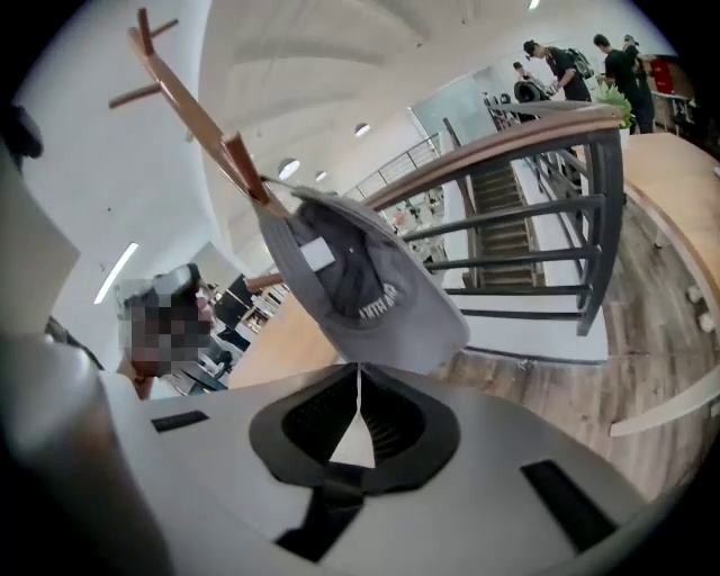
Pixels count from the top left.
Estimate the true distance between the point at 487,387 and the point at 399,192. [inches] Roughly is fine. Just about 41 in.
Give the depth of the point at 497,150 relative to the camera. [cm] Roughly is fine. It's about 28 cm away.
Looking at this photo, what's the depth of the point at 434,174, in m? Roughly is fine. Roughly 0.43 m from the viewpoint.
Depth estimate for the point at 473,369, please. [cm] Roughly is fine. About 84 cm from the camera.
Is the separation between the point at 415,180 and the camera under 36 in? Yes.
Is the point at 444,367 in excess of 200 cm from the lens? No.
